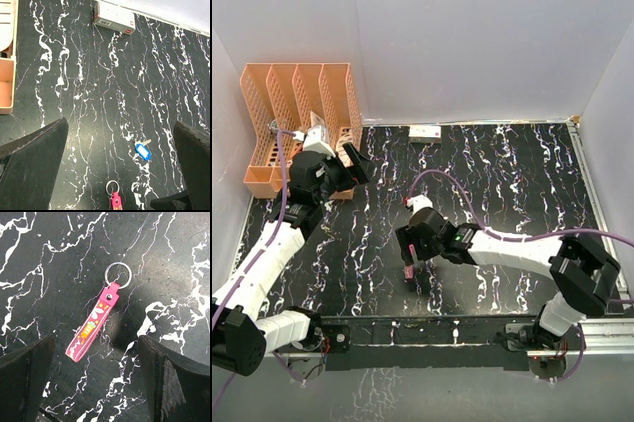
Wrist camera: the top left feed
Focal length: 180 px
Can you estimate how long the small white box near (114, 18) is?

116 mm

narrower than 30 mm, the small white box near (114, 18)?

No

